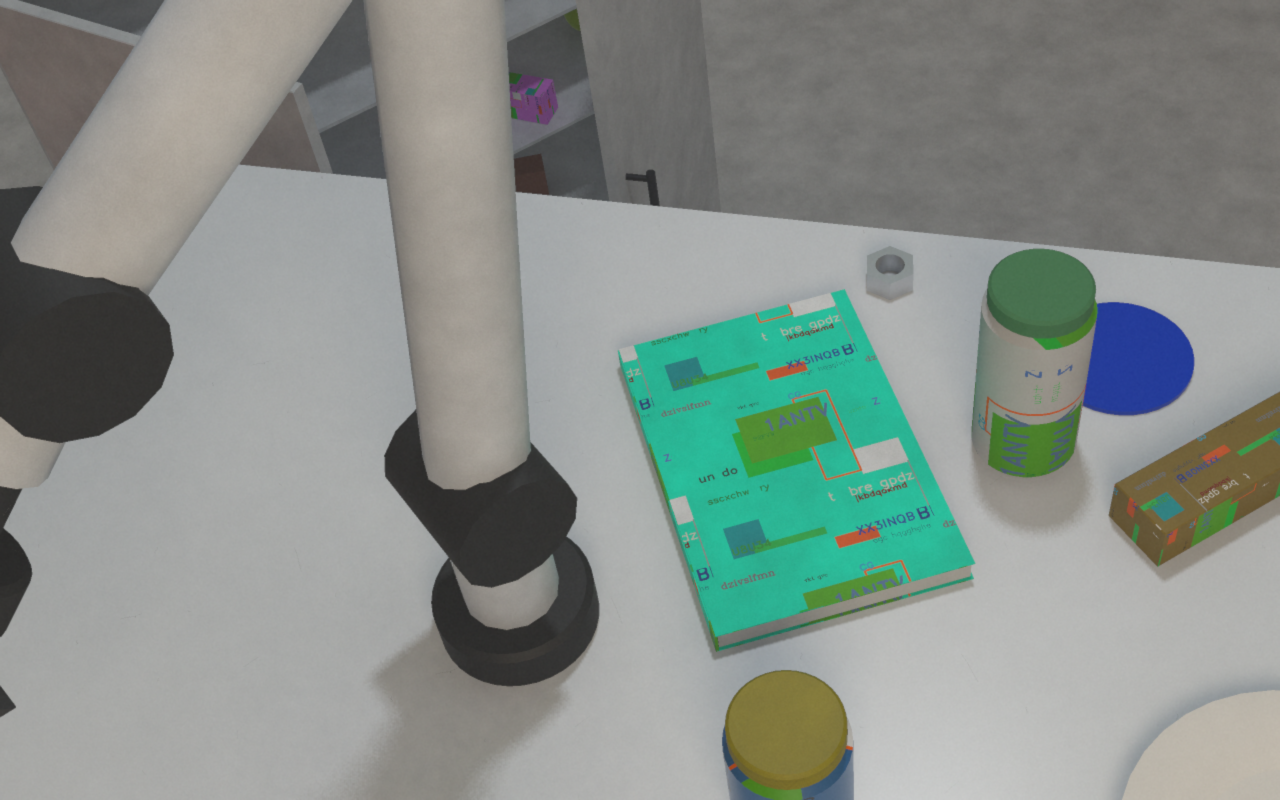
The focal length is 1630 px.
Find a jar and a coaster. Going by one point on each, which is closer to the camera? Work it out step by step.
Jar: at (1033, 361), depth: about 94.5 cm
Coaster: at (1136, 361), depth: about 108.3 cm
Comparison: 94.5 < 108.3
Closer to the camera: jar
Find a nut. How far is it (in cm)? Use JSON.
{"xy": [890, 282], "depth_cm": 113.3}
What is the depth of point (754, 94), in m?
2.66
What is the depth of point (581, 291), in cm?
118.4
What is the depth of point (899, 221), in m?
2.44
